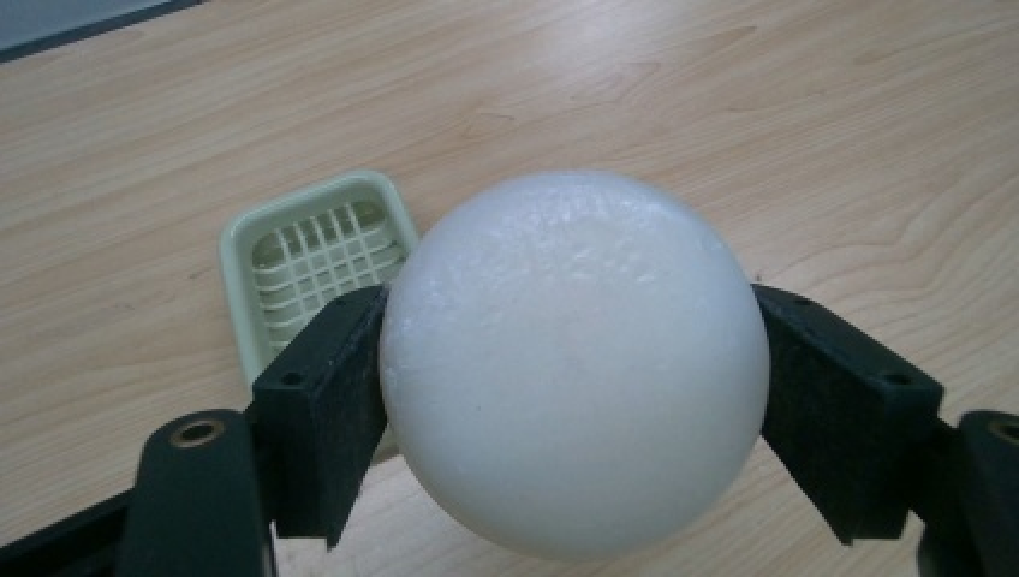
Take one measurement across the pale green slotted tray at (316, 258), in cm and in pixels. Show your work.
True size ~ 9.0 cm
Opposite edges: (230, 310), (395, 185)
Apparent size = sqrt((395 - 230)**2 + (310 - 185)**2) = 207 px
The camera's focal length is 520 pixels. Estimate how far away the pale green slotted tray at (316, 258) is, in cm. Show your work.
Distance from the camera = focal length * true size / apparent size = 520 * 9.0 / 207 = 22.6 cm
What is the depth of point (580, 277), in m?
0.077
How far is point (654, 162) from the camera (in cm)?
28.6
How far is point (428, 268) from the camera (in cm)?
8.3
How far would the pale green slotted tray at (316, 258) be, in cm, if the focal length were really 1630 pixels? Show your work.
Distance from the camera = focal length * true size / apparent size = 1630 * 9.0 / 207 = 70.9 cm
